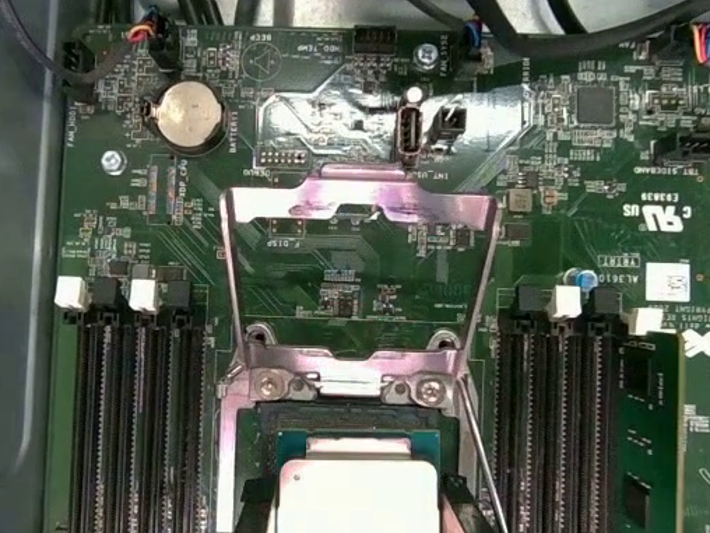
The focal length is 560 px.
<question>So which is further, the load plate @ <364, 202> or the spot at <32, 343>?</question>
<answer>the spot at <32, 343></answer>
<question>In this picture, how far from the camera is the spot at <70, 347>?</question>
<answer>16.1 cm</answer>
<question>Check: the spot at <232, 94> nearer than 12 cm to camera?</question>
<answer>nope</answer>
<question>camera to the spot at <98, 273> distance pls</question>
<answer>16.4 cm</answer>
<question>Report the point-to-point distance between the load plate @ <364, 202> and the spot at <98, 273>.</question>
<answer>9.3 cm</answer>
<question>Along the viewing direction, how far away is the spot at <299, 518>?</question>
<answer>14.7 cm</answer>
